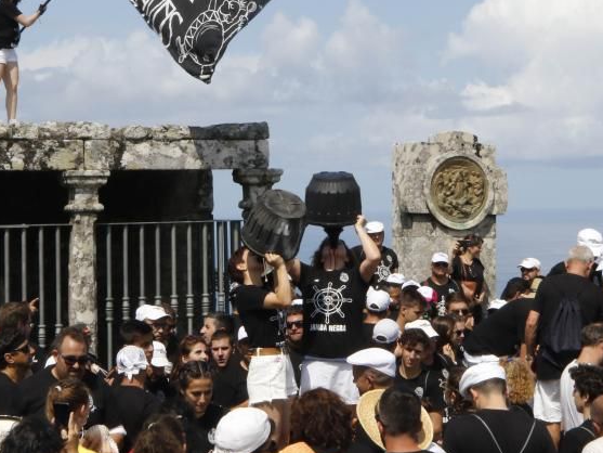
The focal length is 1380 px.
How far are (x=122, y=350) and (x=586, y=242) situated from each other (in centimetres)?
381

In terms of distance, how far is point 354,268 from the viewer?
29.1 ft

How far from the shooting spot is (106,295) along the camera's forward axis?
13.1m

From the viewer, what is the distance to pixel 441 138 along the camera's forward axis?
16019mm

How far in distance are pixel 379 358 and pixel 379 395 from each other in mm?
242

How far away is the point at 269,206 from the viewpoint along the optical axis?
29.1 feet

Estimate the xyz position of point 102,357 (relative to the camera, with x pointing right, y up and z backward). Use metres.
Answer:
(-1.88, -1.23, -13.09)

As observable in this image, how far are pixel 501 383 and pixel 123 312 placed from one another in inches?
263

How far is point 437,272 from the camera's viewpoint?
13071 millimetres

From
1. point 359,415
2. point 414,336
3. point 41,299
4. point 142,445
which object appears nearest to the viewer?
point 142,445

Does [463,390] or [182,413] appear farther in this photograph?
[182,413]

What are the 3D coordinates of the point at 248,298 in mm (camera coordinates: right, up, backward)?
(-326, -442, -8511)

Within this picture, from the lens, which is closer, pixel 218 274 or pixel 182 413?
pixel 182 413

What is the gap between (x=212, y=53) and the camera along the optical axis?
1254cm

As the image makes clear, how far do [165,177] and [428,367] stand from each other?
20.9ft

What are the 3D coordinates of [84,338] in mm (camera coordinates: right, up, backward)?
(-1260, -652, -8088)

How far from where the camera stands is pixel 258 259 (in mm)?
8808

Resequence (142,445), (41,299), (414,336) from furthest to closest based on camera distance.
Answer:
(41,299) → (414,336) → (142,445)

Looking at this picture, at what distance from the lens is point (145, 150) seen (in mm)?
12662

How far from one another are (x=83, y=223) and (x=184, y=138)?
3.96ft

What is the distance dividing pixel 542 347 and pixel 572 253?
2.44 feet

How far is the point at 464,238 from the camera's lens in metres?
14.6

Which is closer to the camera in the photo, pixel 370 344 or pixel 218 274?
pixel 370 344
